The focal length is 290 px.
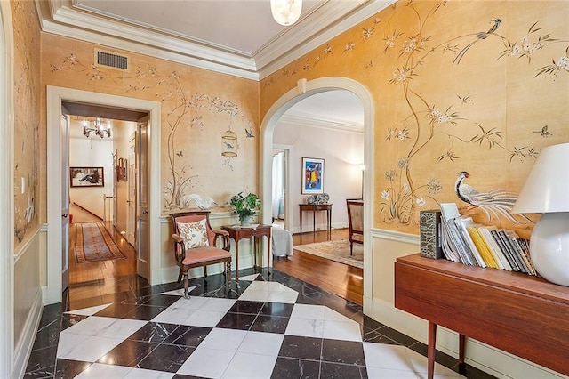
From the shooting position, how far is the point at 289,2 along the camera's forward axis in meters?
1.98

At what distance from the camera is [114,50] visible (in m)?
3.44

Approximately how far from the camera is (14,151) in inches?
69.7

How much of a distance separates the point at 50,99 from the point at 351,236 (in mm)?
4538

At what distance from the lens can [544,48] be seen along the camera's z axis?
1.71m

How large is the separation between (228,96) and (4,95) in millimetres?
2928

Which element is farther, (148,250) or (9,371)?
(148,250)

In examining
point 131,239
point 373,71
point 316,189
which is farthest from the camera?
point 316,189

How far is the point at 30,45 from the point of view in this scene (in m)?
2.44

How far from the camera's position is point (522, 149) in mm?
1804

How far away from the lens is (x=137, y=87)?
3580 millimetres

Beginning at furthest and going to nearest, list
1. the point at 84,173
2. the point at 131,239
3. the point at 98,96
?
the point at 84,173, the point at 131,239, the point at 98,96

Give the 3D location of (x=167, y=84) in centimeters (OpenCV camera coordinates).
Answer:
(-153, -138, 377)

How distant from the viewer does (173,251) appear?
3.83 metres

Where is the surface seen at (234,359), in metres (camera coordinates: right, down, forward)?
(-0.36, 1.23, 2.09)

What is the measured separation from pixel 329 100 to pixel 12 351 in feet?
18.5

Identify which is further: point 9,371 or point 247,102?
point 247,102

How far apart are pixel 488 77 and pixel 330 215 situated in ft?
18.6

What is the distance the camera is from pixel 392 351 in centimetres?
218

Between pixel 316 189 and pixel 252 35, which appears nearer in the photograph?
pixel 252 35

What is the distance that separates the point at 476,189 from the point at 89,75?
13.2 feet

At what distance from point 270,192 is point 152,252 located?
6.07 feet

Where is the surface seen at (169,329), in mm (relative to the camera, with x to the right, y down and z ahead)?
(-1004, 1221, 2512)
